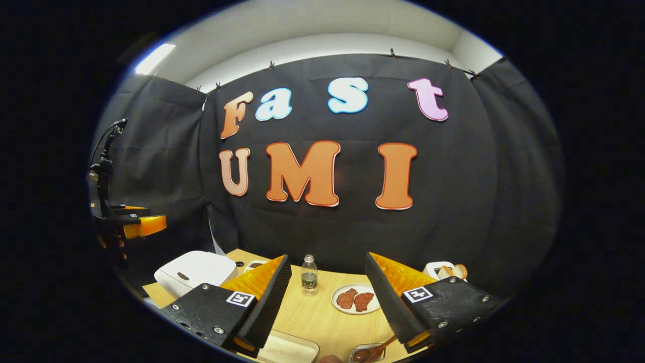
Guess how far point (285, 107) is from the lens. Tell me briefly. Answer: Looks like 0.71 m.
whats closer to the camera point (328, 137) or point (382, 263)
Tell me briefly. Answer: Point (382, 263) is in front.
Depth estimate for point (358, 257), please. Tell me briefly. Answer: Maybe 0.69 m.
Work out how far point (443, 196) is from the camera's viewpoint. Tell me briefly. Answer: Close to 0.56 m.
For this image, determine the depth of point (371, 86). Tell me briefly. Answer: Roughly 0.61 m.
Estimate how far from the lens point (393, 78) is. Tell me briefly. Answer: 0.57 m.
